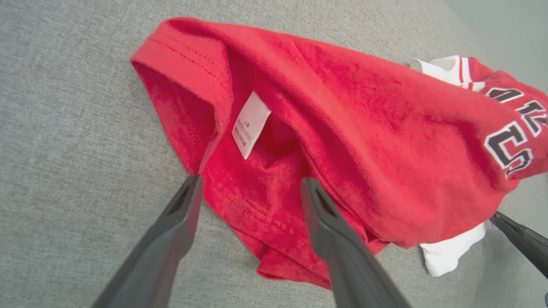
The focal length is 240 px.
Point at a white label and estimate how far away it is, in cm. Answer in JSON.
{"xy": [249, 125], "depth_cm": 12.8}
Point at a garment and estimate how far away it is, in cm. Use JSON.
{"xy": [346, 125], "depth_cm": 11.7}
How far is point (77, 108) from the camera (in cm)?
12.1
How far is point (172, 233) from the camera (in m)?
0.074
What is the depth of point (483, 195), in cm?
16.1
